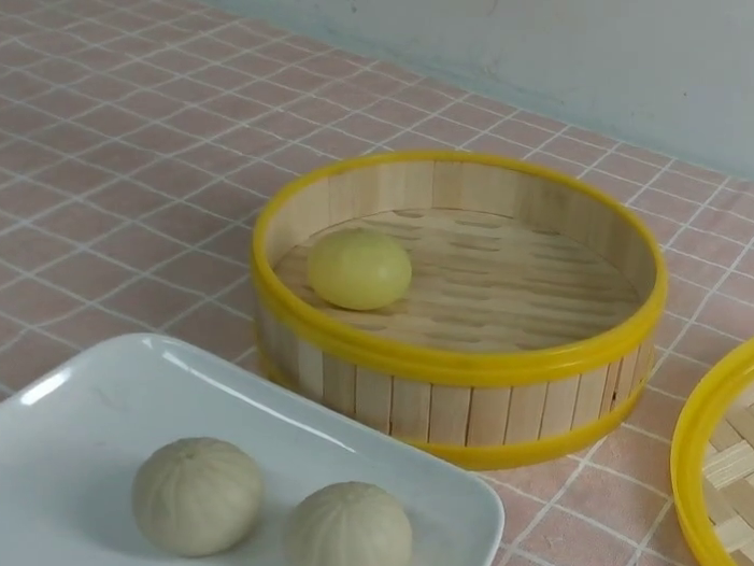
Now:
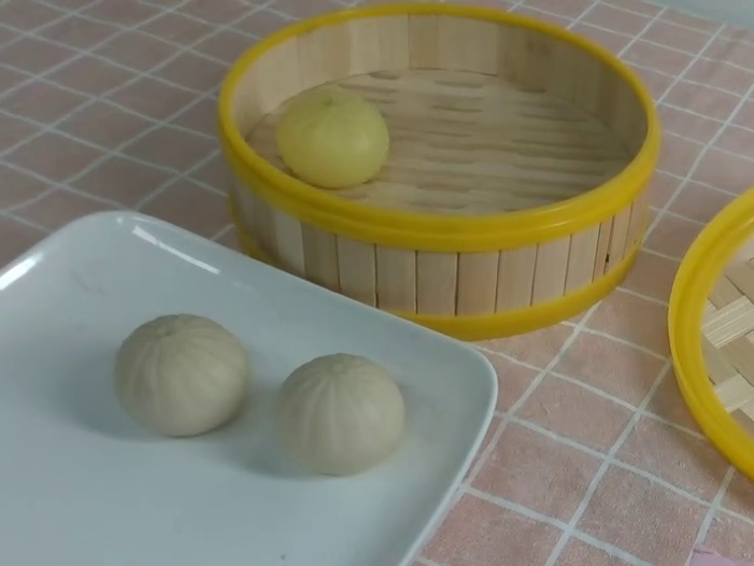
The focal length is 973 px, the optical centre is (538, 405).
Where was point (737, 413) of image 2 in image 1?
[736, 554]
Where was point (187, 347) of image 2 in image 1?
[206, 469]
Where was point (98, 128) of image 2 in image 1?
[132, 250]
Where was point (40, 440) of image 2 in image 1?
[54, 554]
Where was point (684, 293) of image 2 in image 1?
[687, 433]
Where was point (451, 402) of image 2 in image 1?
[457, 533]
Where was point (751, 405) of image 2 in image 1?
[750, 546]
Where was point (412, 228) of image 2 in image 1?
[429, 363]
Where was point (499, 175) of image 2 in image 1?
[513, 312]
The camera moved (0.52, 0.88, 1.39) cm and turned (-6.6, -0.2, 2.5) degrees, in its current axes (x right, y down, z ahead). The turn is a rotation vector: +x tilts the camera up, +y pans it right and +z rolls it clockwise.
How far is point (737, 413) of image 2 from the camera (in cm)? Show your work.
In image 1: (736, 554)
Lens distortion: small
Corrected for the turn = (736, 554) rotated by (6.6, 0.2, -2.5) degrees = (741, 432)
Parallax in y = 432 - 413 = 19 px
Pixels from centre = 432 - 405 = 27 px
Depth = (focal length * move down - pixels from centre * move ahead) / parallax = (973 * 0.88 - 27 * 1.39) / 19 = (856.24 - 37.53) / 19 = 818.71 / 19 = 43.1 cm
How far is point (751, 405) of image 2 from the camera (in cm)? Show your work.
In image 1: (750, 546)
Lens distortion: small
Corrected for the turn = (750, 546) rotated by (6.6, 0.2, -2.5) degrees = (755, 424)
Parallax in y = 424 - 405 = 19 px
Pixels from centre = 424 - 405 = 19 px
Depth = (focal length * move down - pixels from centre * move ahead) / parallax = (973 * 0.88 - 19 * 1.39) / 19 = (856.24 - 26.41) / 19 = 829.83 / 19 = 43.7 cm
